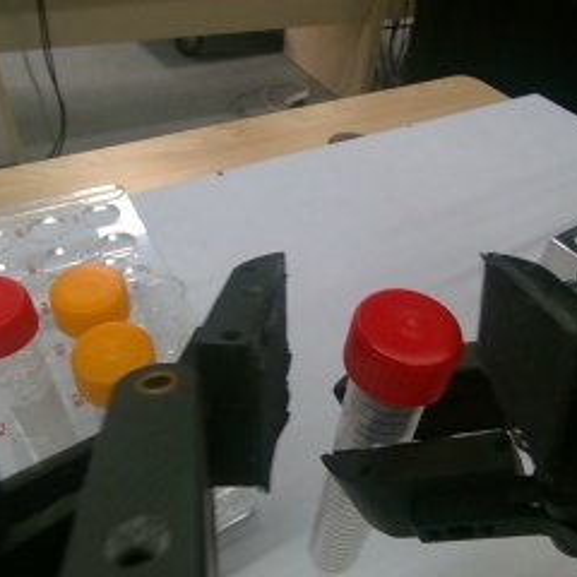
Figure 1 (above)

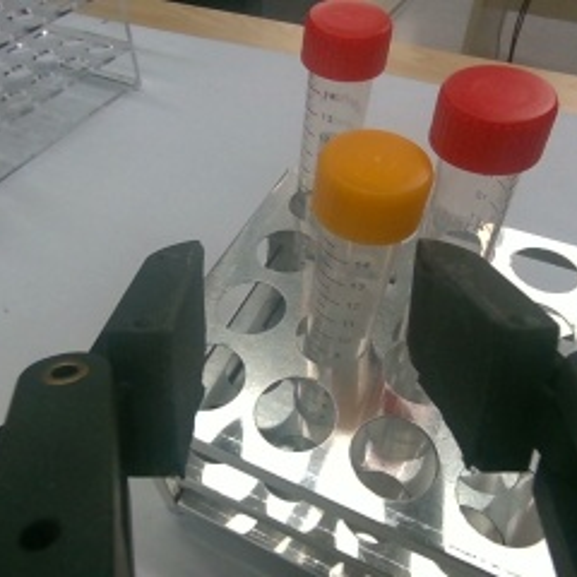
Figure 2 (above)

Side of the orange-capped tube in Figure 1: left.
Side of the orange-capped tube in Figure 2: right.
